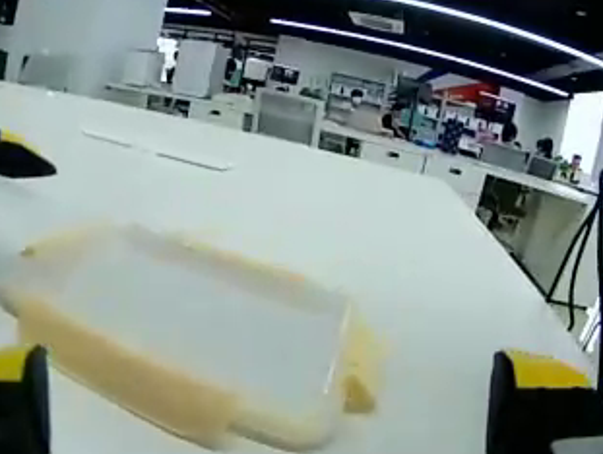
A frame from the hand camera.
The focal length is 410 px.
A string stretched from the point at (584, 136) to the point at (146, 8) would measure 5.71 m.
A straight line from the point at (549, 10) to the point at (448, 72) would be 1.70 m long.
Of the point at (97, 80) and the point at (295, 451), the more distant from the viewpoint is the point at (97, 80).
From the viewpoint of this photo, the point at (146, 8) is 3.20 m away.
The point at (584, 136) is at a depth of 4.66 m.
From the camera's viewpoint, the closer of the point at (448, 72) and the point at (549, 10) is the point at (549, 10).
